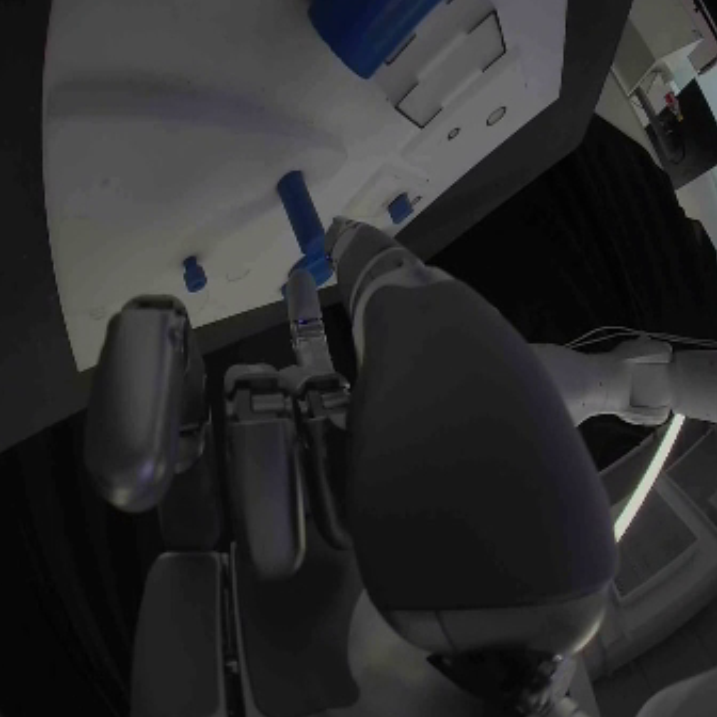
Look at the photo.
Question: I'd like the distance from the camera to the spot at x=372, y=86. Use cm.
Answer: 13.0 cm

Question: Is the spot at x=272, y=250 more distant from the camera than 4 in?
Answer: yes

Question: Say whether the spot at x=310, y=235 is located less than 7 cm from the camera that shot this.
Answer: no

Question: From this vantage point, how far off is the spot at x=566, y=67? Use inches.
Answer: 7.0 in

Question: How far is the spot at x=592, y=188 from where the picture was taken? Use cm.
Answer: 95.6 cm

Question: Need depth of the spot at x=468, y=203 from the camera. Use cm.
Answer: 47.8 cm

